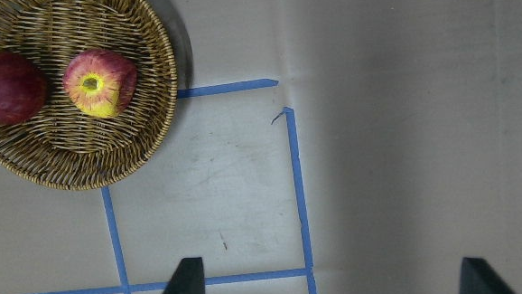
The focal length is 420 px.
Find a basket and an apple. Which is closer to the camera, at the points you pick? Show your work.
Basket: at (62, 5), depth ~ 47.5 cm
Apple: at (100, 77), depth ~ 42.1 cm
Depths: 42.1 < 47.5
Closer: apple
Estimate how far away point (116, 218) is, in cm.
52.8
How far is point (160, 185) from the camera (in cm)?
51.7
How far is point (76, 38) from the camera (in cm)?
48.1
